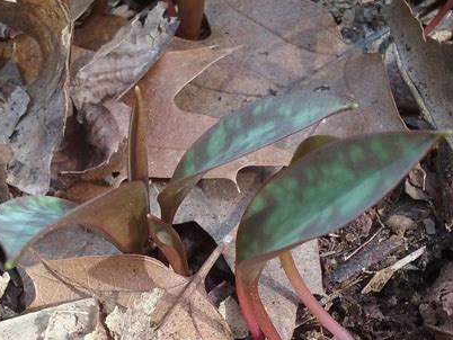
[request] Camera-to-unfurled young leaf located at (314, 215) range (mm)?
[reply] 262 mm
